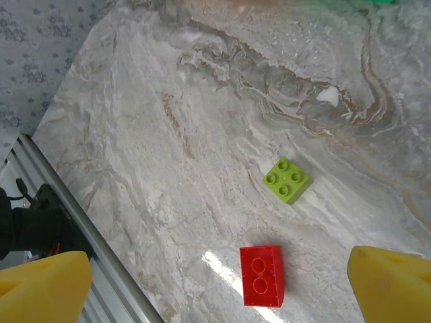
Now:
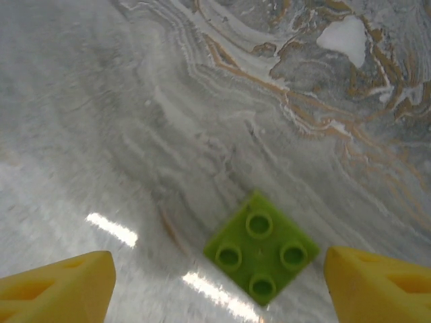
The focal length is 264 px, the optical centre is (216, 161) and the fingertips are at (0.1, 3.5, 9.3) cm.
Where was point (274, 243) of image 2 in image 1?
[288, 173]
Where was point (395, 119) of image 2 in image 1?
[354, 126]
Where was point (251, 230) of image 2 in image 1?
[278, 167]
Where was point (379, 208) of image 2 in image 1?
[348, 167]
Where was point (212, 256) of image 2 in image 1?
[264, 180]
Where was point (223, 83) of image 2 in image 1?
[277, 119]
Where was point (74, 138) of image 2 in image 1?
[217, 146]
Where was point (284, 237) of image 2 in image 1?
[292, 170]
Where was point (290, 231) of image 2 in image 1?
[294, 168]
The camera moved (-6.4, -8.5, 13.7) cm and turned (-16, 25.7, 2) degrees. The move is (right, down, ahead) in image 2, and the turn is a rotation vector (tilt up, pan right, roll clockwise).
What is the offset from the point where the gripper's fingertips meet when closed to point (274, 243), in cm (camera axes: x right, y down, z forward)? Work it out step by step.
Same point in image 1: (288, 173)
Lens distortion: small
With the camera's turn undone = (288, 173) rotated by (16, -25.7, -2) degrees = (166, 97)
Disparity in y = 97 - 243 = -146 px
Pixels from centre = 97 - 161 = -64 px
Depth = (focal length * move down - pixels from centre * move ahead) / disparity = (264 * (-8.5) - (-64) * 13.7) / (-146) = (-2244 - (-876.8)) / (-146) = -1367.2 / (-146) = 9.4 cm
Right of the camera = (x - centre x) * depth / focal length = (274 - 216) * 9.4 / 264 = 2.1 cm
Down from the camera = (y - centre y) * depth / focal length = (243 - 161) * 9.4 / 264 = 2.9 cm
Offset = (right, down, depth) - fingertips = (2.1, 2.9, 9.4) - (0.1, 3.5, 9.3) = (2.0, -0.6, 0.1) cm
Between the fingers? yes
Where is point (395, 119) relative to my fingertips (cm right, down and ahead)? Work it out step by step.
Same point in image 1: (354, 126)
Lens distortion: small
With the camera's turn undone = (354, 126) rotated by (16, -25.7, -2) degrees = (227, 51)
Disparity in x = 227 - 395 = -168 px
Pixels from centre = 227 - 216 = 11 px
Depth = (focal length * move right - pixels from centre * move ahead) / disparity = (264 * (-6.4) - 11 * 13.7) / (-168) = (-1689.6 - 150.7) / (-168) = -1840.3 / (-168) = 11.0 cm
Right of the camera: about 7.6 cm
Down from the camera: about -1.8 cm
Offset = (right, down, depth) - fingertips = (7.6, -1.8, 11.0) - (0.1, 3.5, 9.3) = (7.5, -5.3, 1.7) cm
Between the fingers? no
